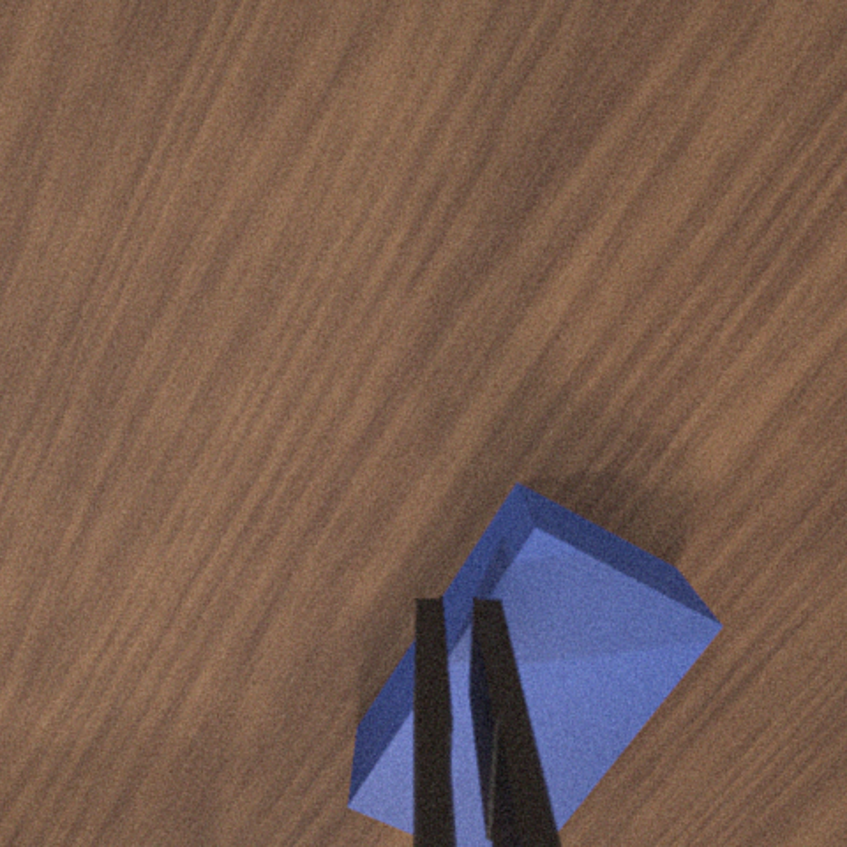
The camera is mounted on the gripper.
To be in line with the point at (x=542, y=639), the fingertips should slide 2 cm right.
To line up with the block, the gripper must shift right.
The point at (x=466, y=514) sits 3 cm from the gripper's fingertips.
Relative to the camera, the block sits at a depth of 13 cm.
